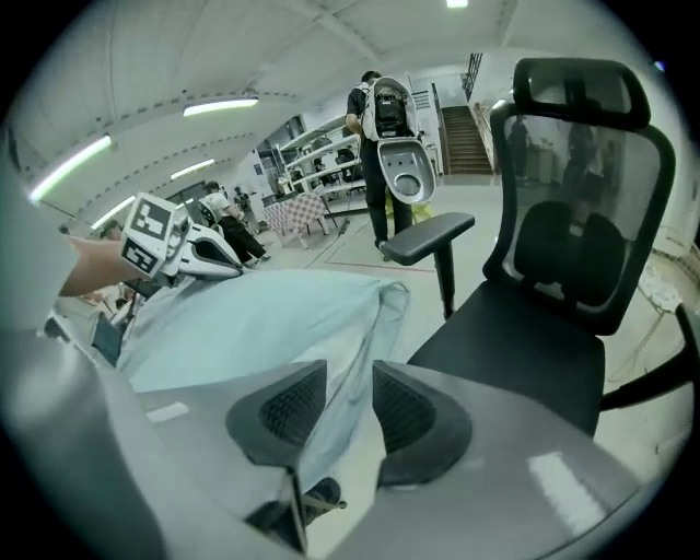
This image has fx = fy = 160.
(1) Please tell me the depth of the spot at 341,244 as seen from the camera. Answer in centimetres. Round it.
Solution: 225 centimetres or so.
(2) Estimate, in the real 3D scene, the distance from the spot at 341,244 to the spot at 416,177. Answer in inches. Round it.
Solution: approx 57 inches
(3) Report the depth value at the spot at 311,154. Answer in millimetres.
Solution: About 2791 millimetres from the camera.
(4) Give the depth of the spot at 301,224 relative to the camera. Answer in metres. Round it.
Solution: It's about 2.30 metres away.
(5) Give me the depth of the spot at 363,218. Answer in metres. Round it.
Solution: Depth: 2.94 metres.
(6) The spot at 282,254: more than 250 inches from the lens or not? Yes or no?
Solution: No.
